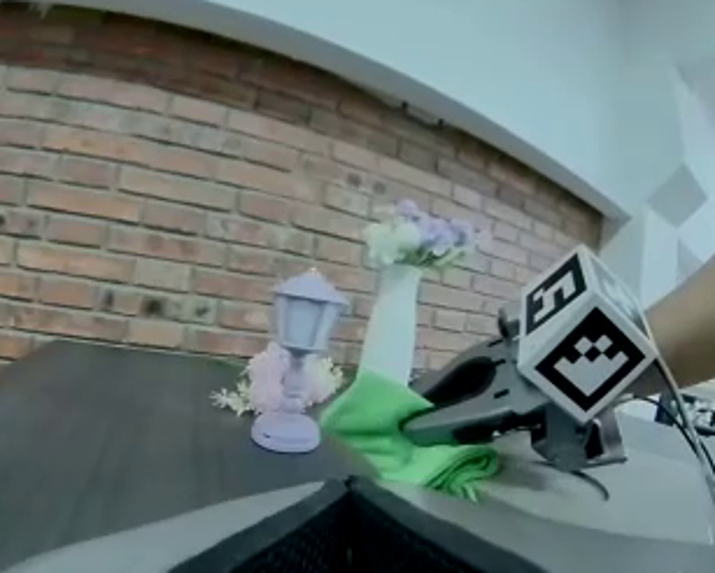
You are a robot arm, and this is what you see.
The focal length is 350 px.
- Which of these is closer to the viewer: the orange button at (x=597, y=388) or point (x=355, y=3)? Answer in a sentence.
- I can't see the orange button here.
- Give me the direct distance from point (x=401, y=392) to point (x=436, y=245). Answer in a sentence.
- Going straight from point (x=401, y=392) to point (x=436, y=245) covers 0.350 m.
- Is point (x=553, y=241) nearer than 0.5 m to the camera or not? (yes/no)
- no
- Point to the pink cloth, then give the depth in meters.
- I don't see the pink cloth anywhere in the frame.
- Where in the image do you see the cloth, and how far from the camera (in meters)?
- (x=378, y=411), 0.291 m
